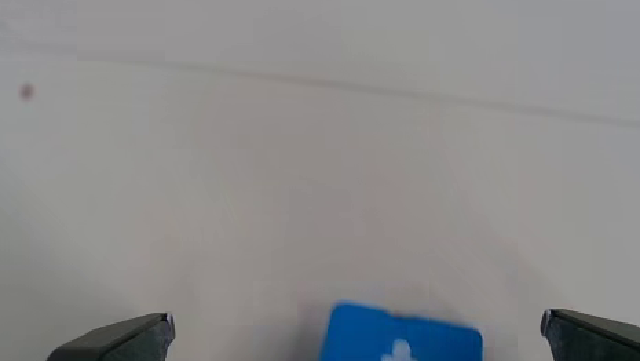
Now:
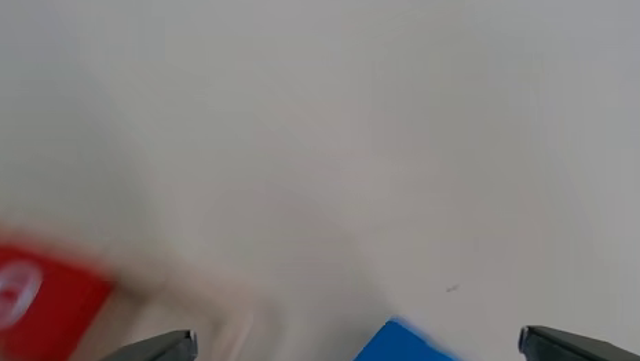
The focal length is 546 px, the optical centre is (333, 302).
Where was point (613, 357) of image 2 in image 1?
on the gripper
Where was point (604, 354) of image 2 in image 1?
on the gripper
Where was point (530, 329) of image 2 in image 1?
on the gripper
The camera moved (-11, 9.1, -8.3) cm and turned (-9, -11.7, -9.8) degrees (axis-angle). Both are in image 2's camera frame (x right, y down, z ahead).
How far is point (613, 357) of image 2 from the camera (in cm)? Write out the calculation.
In image 1: it moves with the camera, so can't triangulate
Estimated depth ≈ 7.8 cm
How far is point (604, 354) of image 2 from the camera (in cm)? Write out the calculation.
In image 1: it moves with the camera, so can't triangulate
Estimated depth ≈ 8.0 cm
